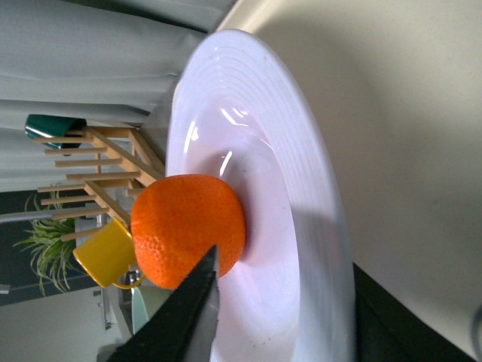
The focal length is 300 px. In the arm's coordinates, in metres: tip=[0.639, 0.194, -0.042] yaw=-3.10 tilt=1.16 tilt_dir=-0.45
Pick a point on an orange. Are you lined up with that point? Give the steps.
Orange: at (184, 214)
Spot straight below the gripper: (356, 239)
Error right in the image ≈ -0.079 m
Error up in the image ≈ 0.000 m
Image right, in the arm's axes = (cos(yaw), sin(yaw)) = (cos(-3.10), sin(-3.10)) = (-0.999, -0.042)
Image up, in the arm's axes = (-sin(yaw), cos(yaw)) = (0.042, -0.999)
Move = error right × image right + error up × image up = -0.079 × (-0.999, -0.042) + 0.000 × (0.042, -0.999) = (0.079, 0.003) m
Goal = tip + move = (0.639, 0.194) + (0.079, 0.003) = (0.718, 0.197) m
Length of the move = √(0.079² + 0.003²) = 0.079 m
Lined up (within 0.02 m)? 0.079 ≥ 0.02, so no
